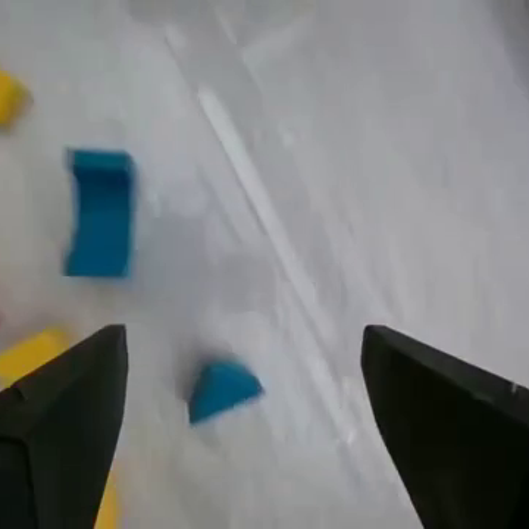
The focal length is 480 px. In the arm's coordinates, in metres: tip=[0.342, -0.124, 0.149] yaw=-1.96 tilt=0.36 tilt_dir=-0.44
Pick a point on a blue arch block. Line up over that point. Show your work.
Blue arch block: at (100, 213)
Spot straight below the gripper: (211, 297)
Error right in the picture ≈ -0.057 m
Error up in the picture ≈ 0.045 m
Picture right, in the arm's axes = (cos(yaw), sin(yaw)) = (cos(-1.96), sin(-1.96)) = (-0.379, -0.925)
Picture up, in the arm's axes = (-sin(yaw), cos(yaw)) = (0.925, -0.379)
Move = error right × picture right + error up × picture up = -0.057 × (-0.379, -0.925) + 0.045 × (0.925, -0.379) = (0.063, 0.036) m
Goal = tip + move = (0.342, -0.124) + (0.063, 0.036) = (0.405, -0.088) m
Distance to move = √(0.063² + 0.036²) = 0.073 m
Lined up to begin with (within 0.02 m)? 0.073 ≥ 0.02, so no
